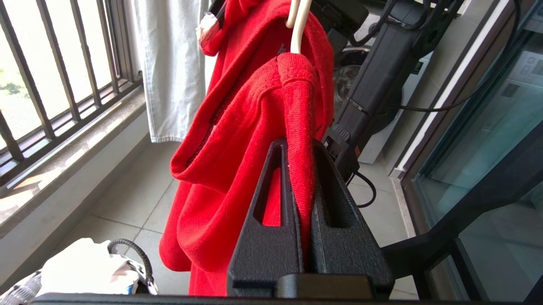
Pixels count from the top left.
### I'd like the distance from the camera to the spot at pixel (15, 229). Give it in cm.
82.2 centimetres.

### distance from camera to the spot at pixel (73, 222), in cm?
106.0 centimetres.

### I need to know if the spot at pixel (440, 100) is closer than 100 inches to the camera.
Yep.

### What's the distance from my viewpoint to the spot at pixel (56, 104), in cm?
100.2 centimetres.

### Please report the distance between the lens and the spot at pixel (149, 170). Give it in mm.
1367 millimetres.

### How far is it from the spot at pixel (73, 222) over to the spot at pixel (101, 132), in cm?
36.6 centimetres.

